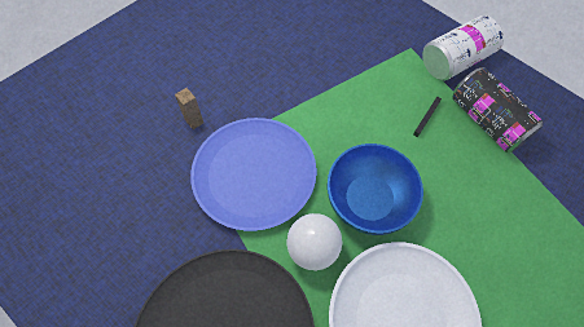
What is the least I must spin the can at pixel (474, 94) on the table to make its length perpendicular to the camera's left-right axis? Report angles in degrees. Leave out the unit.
35
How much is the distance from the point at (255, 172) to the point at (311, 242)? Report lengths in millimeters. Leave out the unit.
149
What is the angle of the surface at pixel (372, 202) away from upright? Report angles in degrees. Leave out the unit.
90
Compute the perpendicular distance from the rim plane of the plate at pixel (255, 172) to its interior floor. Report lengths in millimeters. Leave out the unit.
11
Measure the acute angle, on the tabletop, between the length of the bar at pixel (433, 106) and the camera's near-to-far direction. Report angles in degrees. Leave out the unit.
34
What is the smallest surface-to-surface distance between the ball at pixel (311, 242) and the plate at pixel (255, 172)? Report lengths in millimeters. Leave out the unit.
16
